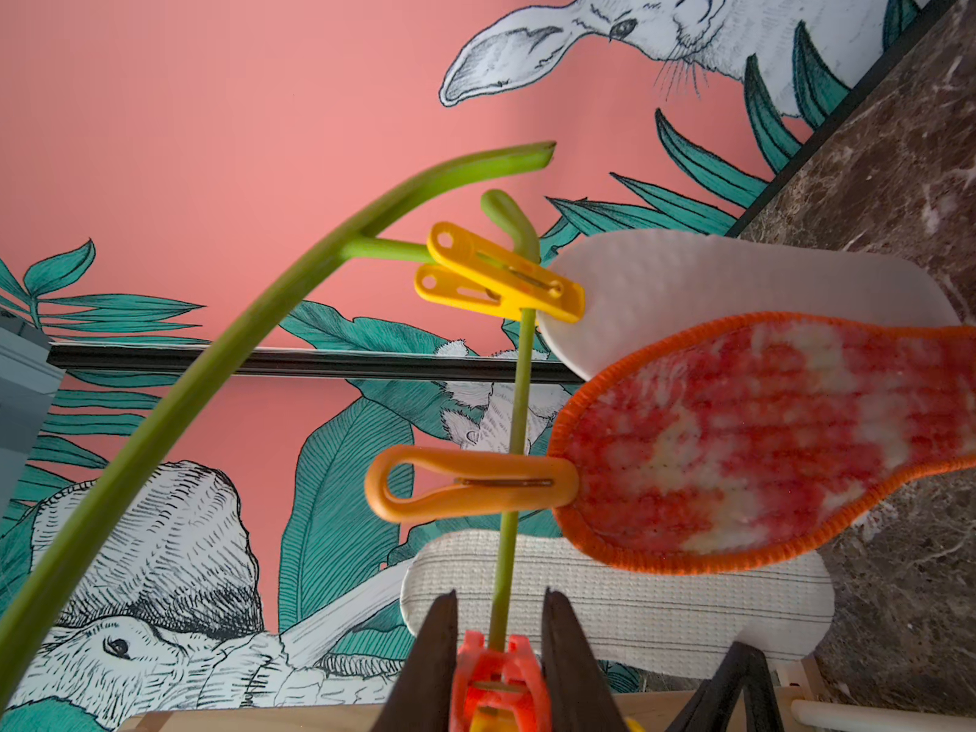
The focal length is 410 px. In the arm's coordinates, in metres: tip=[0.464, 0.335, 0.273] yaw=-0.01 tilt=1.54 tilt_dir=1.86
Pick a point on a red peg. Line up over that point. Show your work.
Red peg: at (500, 677)
Going straight down, the gripper lands at: (496, 610)
Error right in the image ≈ -0.001 m
Error up in the image ≈ -0.013 m
Image right, in the arm's axes = (cos(yaw), sin(yaw)) = (cos(-0.01), sin(-0.01)) = (1.000, -0.010)
Image up, in the arm's axes = (-sin(yaw), cos(yaw)) = (0.010, 1.000)
Move = error right × image right + error up × image up = -0.001 × (1.000, -0.010) + (-0.013) × (0.010, 1.000) = (-0.001, -0.013) m
New position = tip + move = (0.464, 0.335) + (-0.001, -0.013) = (0.463, 0.322) m
Length of the move = √((-0.001)² + (-0.013)²) = 0.013 m
Lined up before the move (within 0.02 m)? 0.013 < 0.02, so yes
